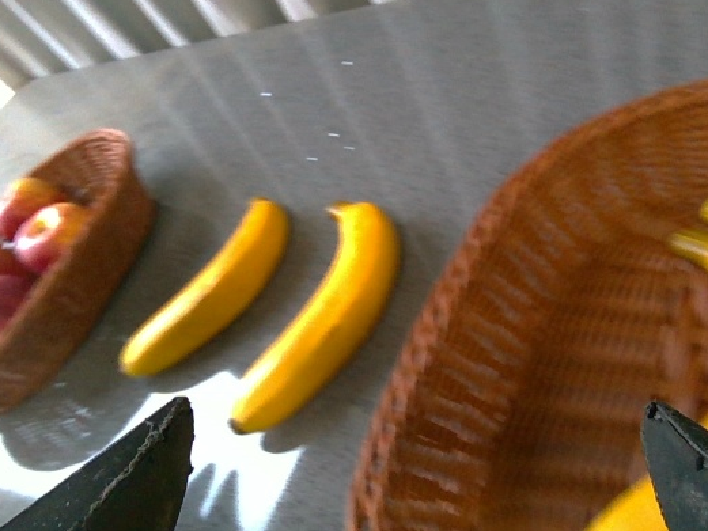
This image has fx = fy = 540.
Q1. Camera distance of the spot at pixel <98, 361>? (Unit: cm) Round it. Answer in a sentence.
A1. From the viewpoint of this photo, the spot at pixel <98, 361> is 48 cm away.

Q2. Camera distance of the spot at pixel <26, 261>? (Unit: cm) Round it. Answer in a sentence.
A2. From the viewpoint of this photo, the spot at pixel <26, 261> is 49 cm away.

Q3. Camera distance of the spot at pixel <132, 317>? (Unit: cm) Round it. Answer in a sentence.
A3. From the viewpoint of this photo, the spot at pixel <132, 317> is 49 cm away.

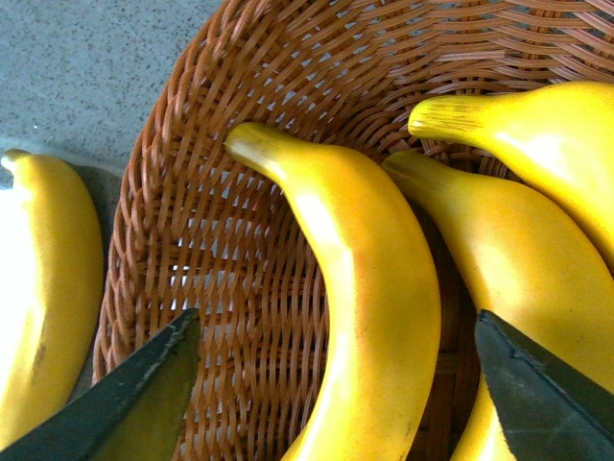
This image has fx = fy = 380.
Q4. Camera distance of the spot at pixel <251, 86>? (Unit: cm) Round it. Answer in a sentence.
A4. From the viewpoint of this photo, the spot at pixel <251, 86> is 14 cm away.

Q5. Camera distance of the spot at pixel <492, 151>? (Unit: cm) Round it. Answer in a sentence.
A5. From the viewpoint of this photo, the spot at pixel <492, 151> is 12 cm away.

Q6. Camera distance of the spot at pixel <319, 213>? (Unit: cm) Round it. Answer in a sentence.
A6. From the viewpoint of this photo, the spot at pixel <319, 213> is 12 cm away.

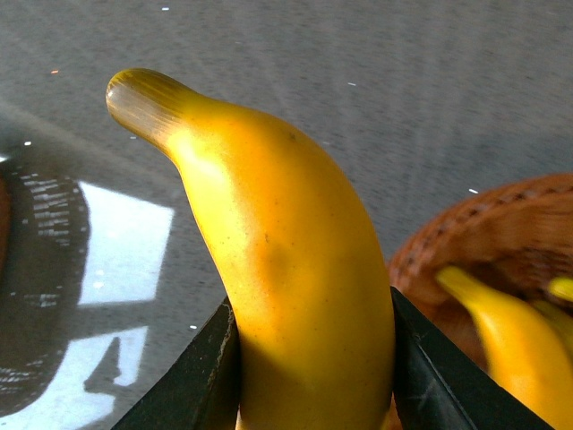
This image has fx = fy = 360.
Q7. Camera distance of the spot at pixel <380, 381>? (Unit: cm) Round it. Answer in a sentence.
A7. From the viewpoint of this photo, the spot at pixel <380, 381> is 8 cm away.

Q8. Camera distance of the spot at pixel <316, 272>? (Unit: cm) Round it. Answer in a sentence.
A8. From the viewpoint of this photo, the spot at pixel <316, 272> is 7 cm away.

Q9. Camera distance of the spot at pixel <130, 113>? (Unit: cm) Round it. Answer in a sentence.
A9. From the viewpoint of this photo, the spot at pixel <130, 113> is 9 cm away.

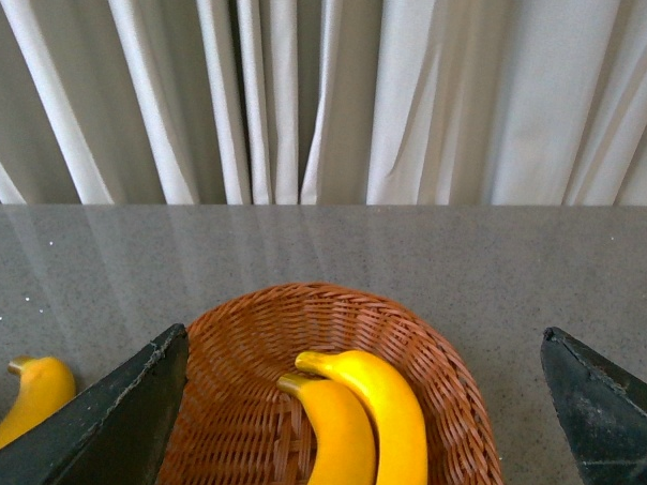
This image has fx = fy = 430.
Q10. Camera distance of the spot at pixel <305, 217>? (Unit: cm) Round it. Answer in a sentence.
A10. From the viewpoint of this photo, the spot at pixel <305, 217> is 61 cm away.

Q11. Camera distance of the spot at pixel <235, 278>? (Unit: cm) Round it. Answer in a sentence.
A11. From the viewpoint of this photo, the spot at pixel <235, 278> is 50 cm away.

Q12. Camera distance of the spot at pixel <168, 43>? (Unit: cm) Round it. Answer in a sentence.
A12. From the viewpoint of this photo, the spot at pixel <168, 43> is 56 cm away.

